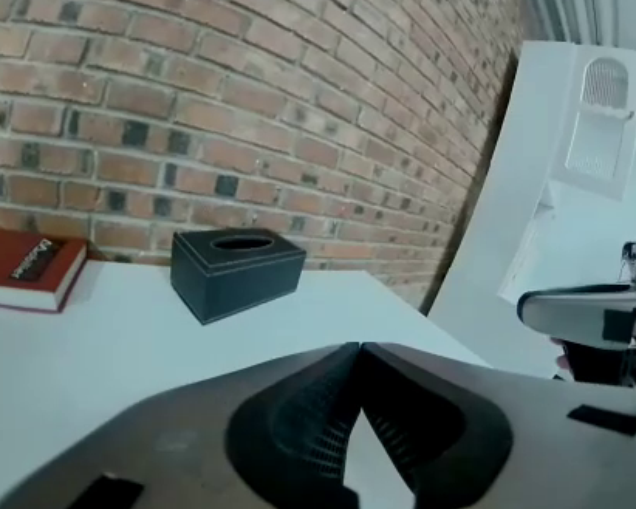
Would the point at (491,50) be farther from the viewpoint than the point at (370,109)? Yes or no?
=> Yes.
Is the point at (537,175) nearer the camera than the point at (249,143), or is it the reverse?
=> The point at (249,143).
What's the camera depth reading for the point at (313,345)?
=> Roughly 35.3 cm.
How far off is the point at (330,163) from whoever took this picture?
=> Roughly 51.2 cm.
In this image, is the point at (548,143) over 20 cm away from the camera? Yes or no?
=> Yes.
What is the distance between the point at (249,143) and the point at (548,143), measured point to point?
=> Roughly 101.9 cm.
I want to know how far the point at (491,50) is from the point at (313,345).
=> Roughly 119.0 cm.
